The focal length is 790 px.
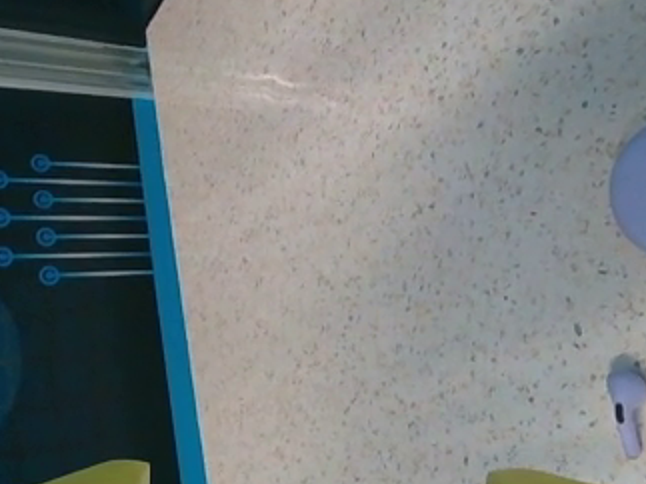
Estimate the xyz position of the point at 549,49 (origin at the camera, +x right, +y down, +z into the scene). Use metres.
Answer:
(0.097, -0.083, 0.334)

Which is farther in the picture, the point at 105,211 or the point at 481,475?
the point at 105,211

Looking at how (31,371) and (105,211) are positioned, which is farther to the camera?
(105,211)

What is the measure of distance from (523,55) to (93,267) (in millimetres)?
497

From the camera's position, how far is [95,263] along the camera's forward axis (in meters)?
0.727

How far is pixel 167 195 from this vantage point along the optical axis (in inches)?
28.72

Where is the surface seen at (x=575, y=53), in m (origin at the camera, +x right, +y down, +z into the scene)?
(0.105, -0.079, 0.322)

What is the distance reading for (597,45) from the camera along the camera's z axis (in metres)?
0.313

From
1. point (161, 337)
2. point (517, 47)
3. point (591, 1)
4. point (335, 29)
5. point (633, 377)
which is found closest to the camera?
point (633, 377)

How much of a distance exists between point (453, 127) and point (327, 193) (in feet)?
0.382

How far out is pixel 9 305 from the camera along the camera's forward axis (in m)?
0.676

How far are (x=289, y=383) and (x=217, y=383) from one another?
0.111m

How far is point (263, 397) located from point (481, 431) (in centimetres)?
21.5

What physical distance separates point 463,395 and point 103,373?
41.4 cm

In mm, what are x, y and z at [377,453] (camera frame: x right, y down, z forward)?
(30, 116, 436)

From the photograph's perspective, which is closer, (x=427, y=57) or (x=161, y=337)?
(x=427, y=57)

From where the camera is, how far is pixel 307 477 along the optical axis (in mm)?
500

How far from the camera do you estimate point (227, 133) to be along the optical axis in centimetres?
59.8

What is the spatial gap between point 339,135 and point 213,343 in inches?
8.94

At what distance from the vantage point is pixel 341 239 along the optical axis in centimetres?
46.7

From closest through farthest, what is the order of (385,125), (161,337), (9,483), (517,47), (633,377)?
(633,377) → (517,47) → (385,125) → (9,483) → (161,337)

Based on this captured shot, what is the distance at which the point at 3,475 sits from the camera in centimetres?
62.9

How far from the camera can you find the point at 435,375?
396 millimetres
